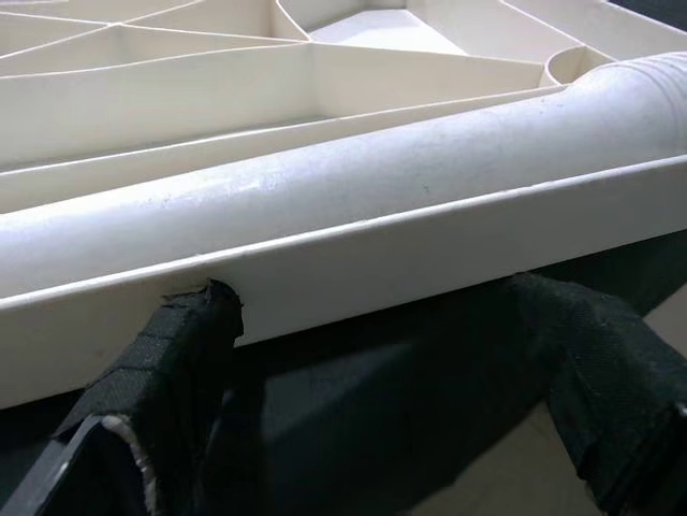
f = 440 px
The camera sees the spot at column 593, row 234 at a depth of 12 centimetres.
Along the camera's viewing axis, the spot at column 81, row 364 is 10 centimetres out.
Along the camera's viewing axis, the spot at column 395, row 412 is 12 centimetres out.
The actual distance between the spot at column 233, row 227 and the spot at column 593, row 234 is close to 10 centimetres.
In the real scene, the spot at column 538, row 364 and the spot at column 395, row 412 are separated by 5 centimetres, point to point.
